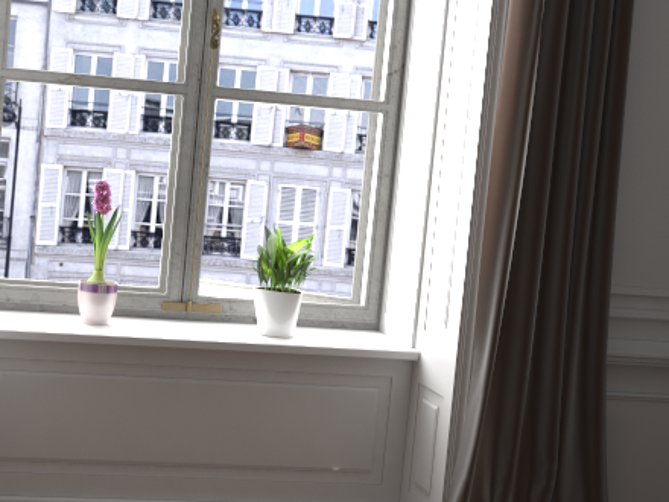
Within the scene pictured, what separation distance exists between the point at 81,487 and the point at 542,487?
4.69ft

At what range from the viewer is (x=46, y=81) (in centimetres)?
439

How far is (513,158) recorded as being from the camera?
13.3ft

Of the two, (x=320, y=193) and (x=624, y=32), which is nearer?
(x=624, y=32)

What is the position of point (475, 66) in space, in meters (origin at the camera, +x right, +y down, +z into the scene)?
(0.43, -0.57, 4.21)

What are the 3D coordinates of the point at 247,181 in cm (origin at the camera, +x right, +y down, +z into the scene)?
(-49, -39, 757)

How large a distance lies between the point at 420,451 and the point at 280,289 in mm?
692

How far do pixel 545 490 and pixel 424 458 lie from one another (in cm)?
44

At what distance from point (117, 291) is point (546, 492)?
154 cm

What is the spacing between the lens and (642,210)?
14.2 ft

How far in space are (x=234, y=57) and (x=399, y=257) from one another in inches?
121

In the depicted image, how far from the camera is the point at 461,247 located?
13.9 ft

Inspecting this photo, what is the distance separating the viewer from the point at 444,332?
432 centimetres

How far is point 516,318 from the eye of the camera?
4.11 metres

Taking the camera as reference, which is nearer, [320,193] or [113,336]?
[113,336]

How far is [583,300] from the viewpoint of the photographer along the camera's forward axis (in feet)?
13.8

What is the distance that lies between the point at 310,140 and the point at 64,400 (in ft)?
11.8

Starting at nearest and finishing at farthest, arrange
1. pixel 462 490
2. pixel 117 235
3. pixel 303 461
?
pixel 462 490 → pixel 303 461 → pixel 117 235

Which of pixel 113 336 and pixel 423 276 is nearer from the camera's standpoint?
pixel 113 336

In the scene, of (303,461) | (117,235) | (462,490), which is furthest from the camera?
(117,235)

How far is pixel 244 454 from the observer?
442 centimetres

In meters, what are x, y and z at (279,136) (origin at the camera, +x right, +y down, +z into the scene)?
(-0.31, -0.65, 7.56)

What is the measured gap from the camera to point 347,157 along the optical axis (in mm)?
7618
